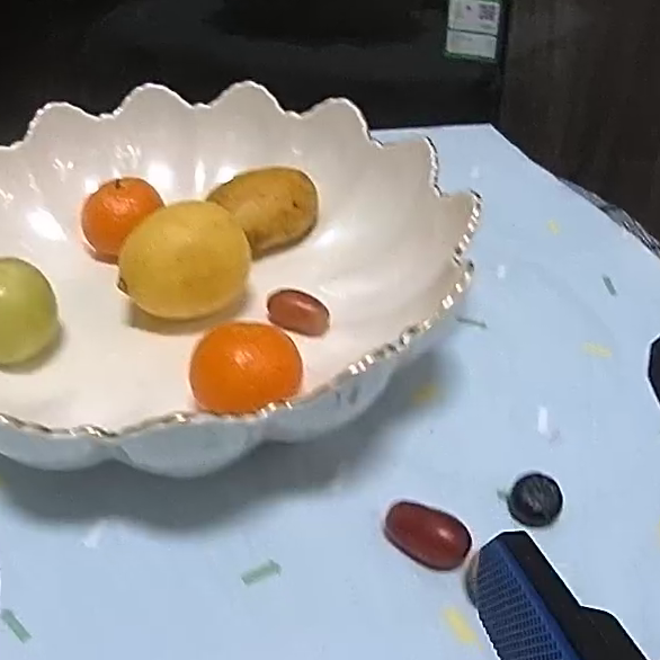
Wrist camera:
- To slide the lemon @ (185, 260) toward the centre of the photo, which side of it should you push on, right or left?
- Left.
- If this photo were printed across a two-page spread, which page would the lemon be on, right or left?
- Left.
